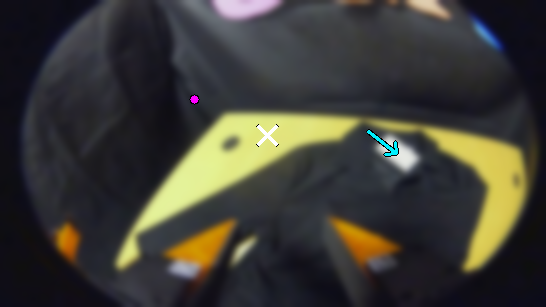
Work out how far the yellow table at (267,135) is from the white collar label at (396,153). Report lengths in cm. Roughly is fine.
28 cm
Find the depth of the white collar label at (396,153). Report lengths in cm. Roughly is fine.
27 cm
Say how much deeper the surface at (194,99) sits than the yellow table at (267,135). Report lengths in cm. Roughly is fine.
27 cm
